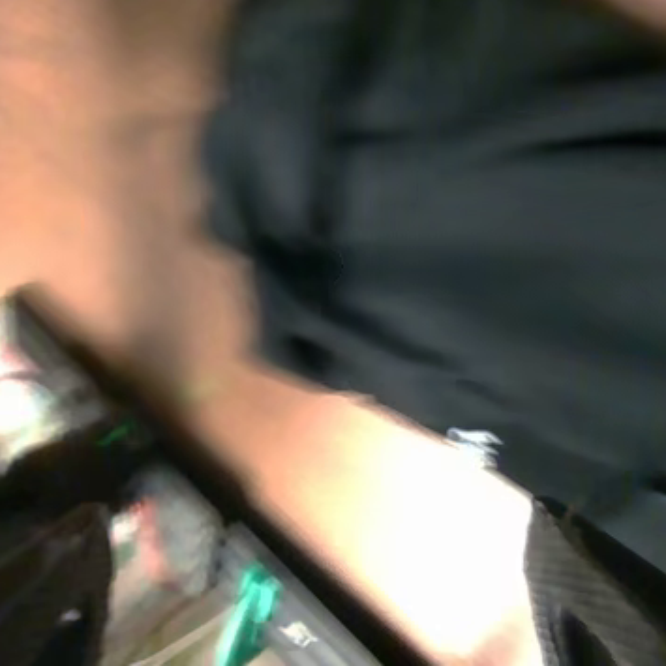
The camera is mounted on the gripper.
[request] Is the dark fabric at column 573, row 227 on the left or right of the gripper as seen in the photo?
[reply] right
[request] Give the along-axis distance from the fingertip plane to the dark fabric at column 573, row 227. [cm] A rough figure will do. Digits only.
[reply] 9
